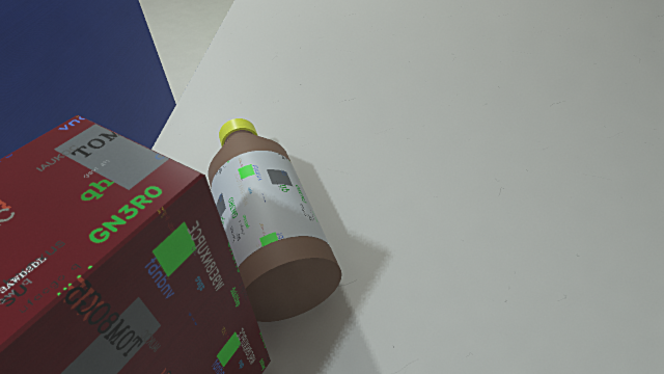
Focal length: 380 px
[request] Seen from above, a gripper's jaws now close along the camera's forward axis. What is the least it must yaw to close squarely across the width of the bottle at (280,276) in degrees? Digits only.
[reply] 69
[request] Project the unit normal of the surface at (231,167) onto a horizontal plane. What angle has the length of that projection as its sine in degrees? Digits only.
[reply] 25
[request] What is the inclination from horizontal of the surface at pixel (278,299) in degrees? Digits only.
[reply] 90
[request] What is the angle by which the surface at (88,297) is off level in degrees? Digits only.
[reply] 90
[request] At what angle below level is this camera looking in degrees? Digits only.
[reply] 46
